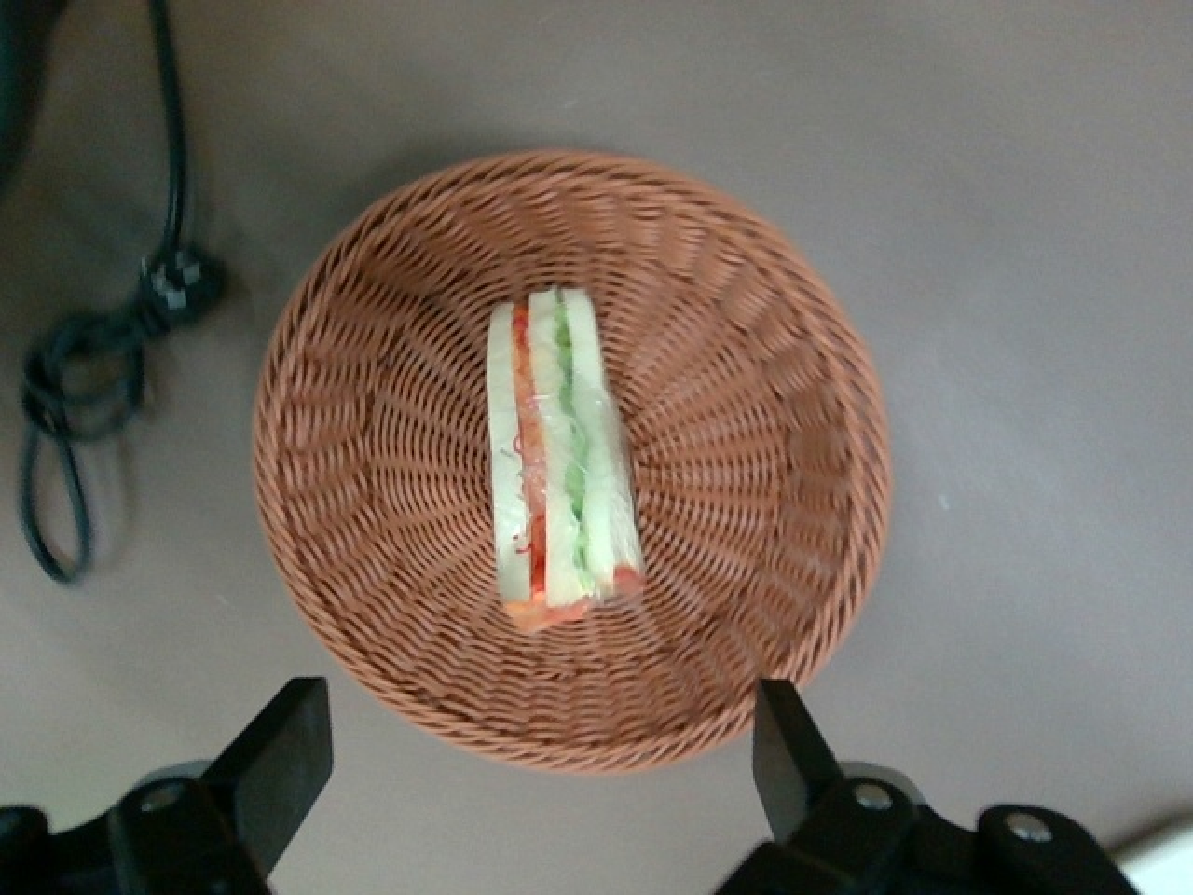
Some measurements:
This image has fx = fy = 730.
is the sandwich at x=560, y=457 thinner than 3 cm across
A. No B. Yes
A

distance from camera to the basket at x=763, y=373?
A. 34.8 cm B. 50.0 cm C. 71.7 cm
A

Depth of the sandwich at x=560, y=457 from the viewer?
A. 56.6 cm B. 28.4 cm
B

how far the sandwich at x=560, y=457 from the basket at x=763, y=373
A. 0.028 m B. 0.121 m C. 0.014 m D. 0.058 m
B

